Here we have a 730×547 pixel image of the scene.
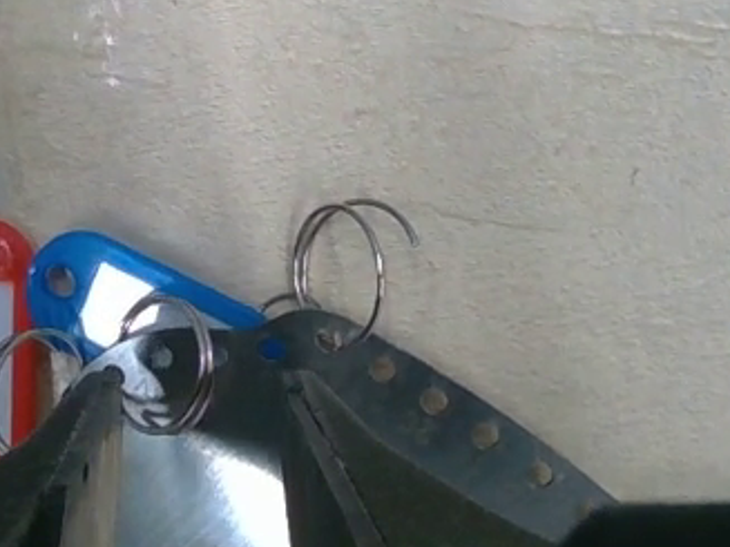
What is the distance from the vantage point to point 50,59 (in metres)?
0.165

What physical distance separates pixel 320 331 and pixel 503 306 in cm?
3.0

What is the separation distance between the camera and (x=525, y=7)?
0.159 m

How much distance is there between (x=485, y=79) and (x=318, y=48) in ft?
0.092

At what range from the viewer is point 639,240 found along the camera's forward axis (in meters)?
0.163

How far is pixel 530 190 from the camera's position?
163mm

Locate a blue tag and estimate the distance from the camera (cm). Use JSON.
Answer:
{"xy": [119, 291], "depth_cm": 16.6}

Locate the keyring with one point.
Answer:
(380,284)

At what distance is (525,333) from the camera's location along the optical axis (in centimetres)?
16.6

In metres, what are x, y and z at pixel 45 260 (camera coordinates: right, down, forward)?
(-0.057, -0.002, 0.167)

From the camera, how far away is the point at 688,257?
0.163 metres

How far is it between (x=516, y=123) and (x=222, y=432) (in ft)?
0.234

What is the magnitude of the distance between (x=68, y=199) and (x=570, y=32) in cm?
9.0

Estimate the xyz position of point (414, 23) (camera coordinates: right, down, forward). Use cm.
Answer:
(0.8, -4.1, 16.1)

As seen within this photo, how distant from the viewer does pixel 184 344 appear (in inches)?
6.49

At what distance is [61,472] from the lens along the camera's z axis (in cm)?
9.6
